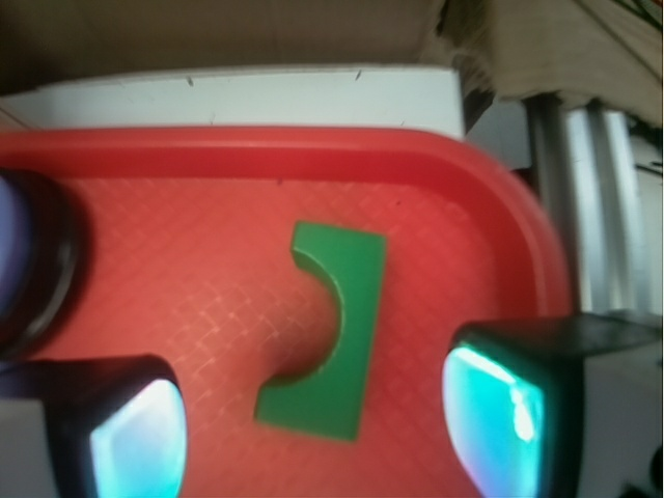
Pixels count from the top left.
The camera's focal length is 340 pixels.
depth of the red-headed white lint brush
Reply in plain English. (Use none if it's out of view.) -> none
Locate the small dark green notched block and estimate the distance from the camera (centimetres). (Use none if it's out of view.) -> (343, 331), 10 centimetres
